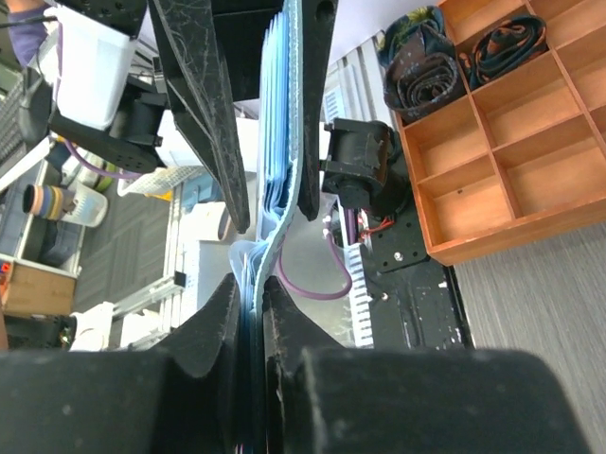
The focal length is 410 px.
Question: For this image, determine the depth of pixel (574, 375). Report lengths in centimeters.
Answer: 38.0

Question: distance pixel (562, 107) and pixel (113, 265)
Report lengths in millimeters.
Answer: 3156

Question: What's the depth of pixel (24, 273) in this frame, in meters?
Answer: 3.192

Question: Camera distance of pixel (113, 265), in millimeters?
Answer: 3051

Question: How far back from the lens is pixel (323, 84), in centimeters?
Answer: 16.2

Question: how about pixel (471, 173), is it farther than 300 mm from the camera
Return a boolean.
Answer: true

